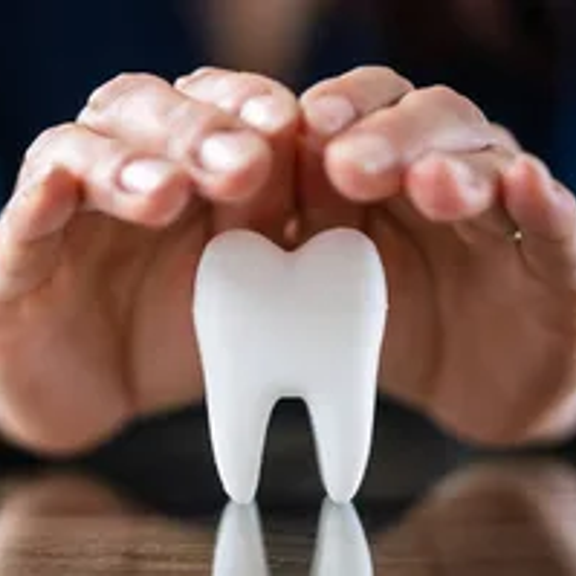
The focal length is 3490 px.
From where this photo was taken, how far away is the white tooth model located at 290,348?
around 94.7 cm
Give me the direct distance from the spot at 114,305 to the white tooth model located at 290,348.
around 15.4 cm
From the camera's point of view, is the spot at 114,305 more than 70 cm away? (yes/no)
yes
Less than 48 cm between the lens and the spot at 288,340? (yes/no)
no
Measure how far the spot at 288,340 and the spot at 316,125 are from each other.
around 6.1 cm
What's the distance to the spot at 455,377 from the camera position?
around 114.8 cm
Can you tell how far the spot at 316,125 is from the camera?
around 92.8 cm
